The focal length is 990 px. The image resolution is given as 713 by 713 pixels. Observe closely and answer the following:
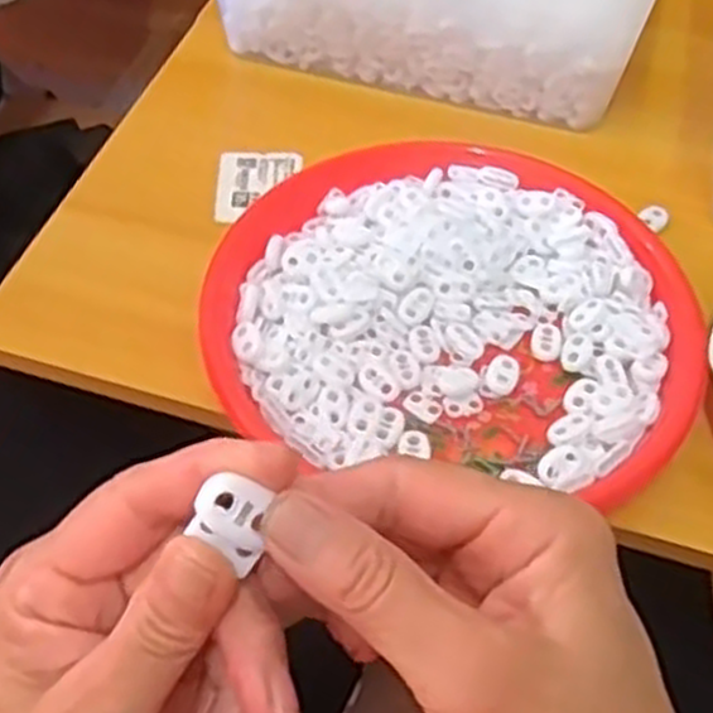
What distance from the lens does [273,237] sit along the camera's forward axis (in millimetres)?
521

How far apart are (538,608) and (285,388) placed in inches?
10.05

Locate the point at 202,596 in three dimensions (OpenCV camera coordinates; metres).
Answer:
(-0.035, 0.054, 0.229)

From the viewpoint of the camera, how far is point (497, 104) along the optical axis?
602mm

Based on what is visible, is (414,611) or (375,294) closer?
(414,611)

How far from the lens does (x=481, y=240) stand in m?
0.519

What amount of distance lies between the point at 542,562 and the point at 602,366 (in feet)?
0.871

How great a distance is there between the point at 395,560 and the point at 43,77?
3.653 ft

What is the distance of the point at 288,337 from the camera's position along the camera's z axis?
0.486 m

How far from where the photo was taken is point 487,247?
20.38 inches

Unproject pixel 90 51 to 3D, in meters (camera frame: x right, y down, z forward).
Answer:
(-0.331, -0.380, 1.208)

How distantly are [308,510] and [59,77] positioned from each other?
110.7 centimetres

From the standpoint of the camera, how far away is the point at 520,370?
49.2 cm

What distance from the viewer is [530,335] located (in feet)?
1.643

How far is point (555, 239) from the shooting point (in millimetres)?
521

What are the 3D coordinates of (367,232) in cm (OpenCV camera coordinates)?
(0.6, -6.6, 52.1)

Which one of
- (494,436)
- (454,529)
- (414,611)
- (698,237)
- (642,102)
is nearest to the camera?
(414,611)

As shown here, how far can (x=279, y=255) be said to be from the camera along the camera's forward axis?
0.517 meters

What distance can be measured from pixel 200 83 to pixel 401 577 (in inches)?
18.97

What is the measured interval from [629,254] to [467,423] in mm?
129

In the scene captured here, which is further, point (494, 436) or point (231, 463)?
point (494, 436)

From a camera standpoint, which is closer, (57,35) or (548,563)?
(548,563)

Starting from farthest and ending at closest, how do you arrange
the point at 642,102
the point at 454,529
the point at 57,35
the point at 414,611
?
1. the point at 57,35
2. the point at 642,102
3. the point at 454,529
4. the point at 414,611
